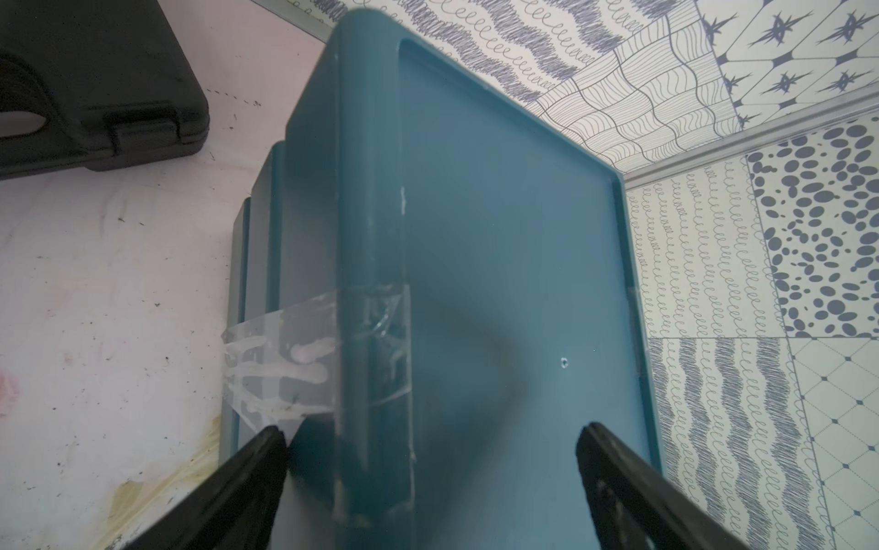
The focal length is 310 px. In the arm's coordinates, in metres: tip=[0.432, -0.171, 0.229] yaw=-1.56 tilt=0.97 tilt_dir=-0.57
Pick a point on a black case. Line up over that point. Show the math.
Black case: pixel (96, 69)
Spot straight below the gripper: (433, 442)
Offset right in the image ~ -0.127 m
Offset up in the image ~ 0.166 m
Image right, in the arm's axes = (cos(yaw), sin(yaw)) = (cos(-1.56), sin(-1.56)) = (0.011, -1.000)
Image up, in the arm's axes = (-sin(yaw), cos(yaw)) = (1.000, 0.011)
Move = offset right * image right + offset up * image up = -0.127 * (0.011, -1.000) + 0.166 * (1.000, 0.011) = (0.165, 0.129) m
Goal = tip + move = (0.432, -0.171) + (0.165, 0.129) = (0.597, -0.042) m
Distance to move = sqrt(0.165**2 + 0.129**2) = 0.209 m
Lined up before the move (within 0.02 m)? 0.209 >= 0.02, so no
